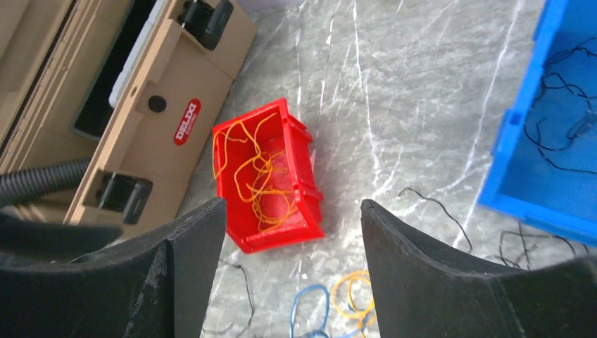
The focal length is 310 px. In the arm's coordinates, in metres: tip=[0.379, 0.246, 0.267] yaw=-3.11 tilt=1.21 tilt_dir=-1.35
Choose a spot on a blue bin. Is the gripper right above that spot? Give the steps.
Blue bin: at (543, 193)
Spot straight below the gripper: (396, 239)
Gap right in the image ≈ 0.152 m
Gap up in the image ≈ 0.040 m
Image right, in the arm's axes = (cos(yaw), sin(yaw)) = (cos(-3.11), sin(-3.11)) = (-1.000, -0.032)
Image up, in the arm's axes = (-sin(yaw), cos(yaw)) = (0.032, -1.000)
Move = gap right · image right + gap up · image up = 0.152 · (-1.000, -0.032) + 0.040 · (0.032, -1.000) = (-0.151, -0.045) m
Target = tip + move = (0.379, 0.246) + (-0.151, -0.045) = (0.228, 0.201) m
Distance to move = √((-0.151)² + (-0.045)²) = 0.158 m
Lined up (within 0.02 m)? 0.158 ≥ 0.02, so no
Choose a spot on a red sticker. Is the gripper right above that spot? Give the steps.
Red sticker: at (189, 117)
Spot straight below the gripper: (396, 239)
Gap right in the image ≈ -0.289 m
Gap up in the image ≈ 0.191 m
Image right, in the arm's axes = (cos(yaw), sin(yaw)) = (cos(-3.11), sin(-3.11)) = (-1.000, -0.032)
Image up, in the arm's axes = (-sin(yaw), cos(yaw)) = (0.032, -1.000)
Move = gap right · image right + gap up · image up = -0.289 · (-1.000, -0.032) + 0.191 · (0.032, -1.000) = (0.295, -0.182) m
Target = tip + move = (0.379, 0.246) + (0.295, -0.182) = (0.674, 0.064) m
Distance to move = √(0.295² + (-0.182)²) = 0.347 m
Lined up (within 0.02 m)? 0.347 ≥ 0.02, so no
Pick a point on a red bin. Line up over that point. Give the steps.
Red bin: at (286, 204)
Spot straight below the gripper: (396, 239)
Gap right in the image ≈ -0.148 m
Gap up in the image ≈ 0.053 m
Image right, in the arm's axes = (cos(yaw), sin(yaw)) = (cos(-3.11), sin(-3.11)) = (-1.000, -0.032)
Image up, in the arm's axes = (-sin(yaw), cos(yaw)) = (0.032, -1.000)
Move = gap right · image right + gap up · image up = -0.148 · (-1.000, -0.032) + 0.053 · (0.032, -1.000) = (0.150, -0.048) m
Target = tip + move = (0.379, 0.246) + (0.150, -0.048) = (0.529, 0.198) m
Distance to move = √(0.150² + (-0.048)²) = 0.157 m
Lined up before moving (within 0.02 m)? 0.157 ≥ 0.02, so no
